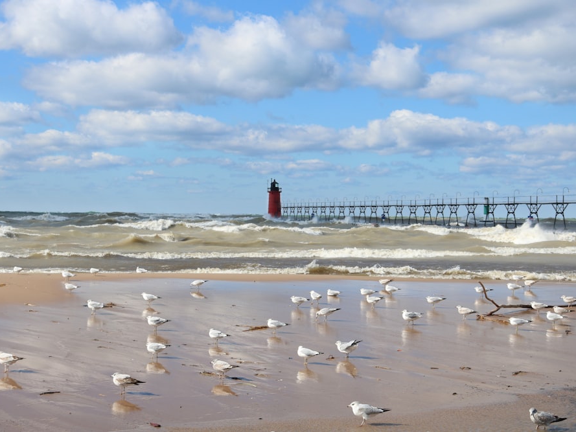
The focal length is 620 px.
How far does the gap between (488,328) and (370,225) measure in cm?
5454

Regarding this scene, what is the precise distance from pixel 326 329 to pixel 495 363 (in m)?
2.86

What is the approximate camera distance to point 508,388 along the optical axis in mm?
6447

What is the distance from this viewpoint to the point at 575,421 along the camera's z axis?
5.48 meters

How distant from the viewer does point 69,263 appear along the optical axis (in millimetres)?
21403

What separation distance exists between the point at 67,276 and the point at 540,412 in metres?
11.6

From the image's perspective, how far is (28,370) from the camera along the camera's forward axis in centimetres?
675

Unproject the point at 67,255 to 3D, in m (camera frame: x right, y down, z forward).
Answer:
(-8.40, 1.50, 23.62)

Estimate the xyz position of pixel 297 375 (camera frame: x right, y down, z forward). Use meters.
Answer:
(0.11, 1.77, 6.83)

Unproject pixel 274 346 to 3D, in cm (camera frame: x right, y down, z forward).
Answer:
(-18, 175, 829)

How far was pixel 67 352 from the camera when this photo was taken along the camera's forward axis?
7.58 metres

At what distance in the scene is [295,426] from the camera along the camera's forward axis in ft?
17.3

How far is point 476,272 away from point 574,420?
1408 centimetres

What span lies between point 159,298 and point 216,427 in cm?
738

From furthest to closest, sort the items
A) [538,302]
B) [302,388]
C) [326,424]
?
1. [538,302]
2. [302,388]
3. [326,424]

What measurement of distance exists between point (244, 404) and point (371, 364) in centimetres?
210

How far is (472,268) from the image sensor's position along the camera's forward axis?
21.1 metres

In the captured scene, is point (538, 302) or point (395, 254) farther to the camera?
point (395, 254)

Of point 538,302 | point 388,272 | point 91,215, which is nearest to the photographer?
point 538,302

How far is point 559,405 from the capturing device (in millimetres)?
5863

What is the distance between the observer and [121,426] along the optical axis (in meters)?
5.23

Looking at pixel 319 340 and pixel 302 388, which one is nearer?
pixel 302 388
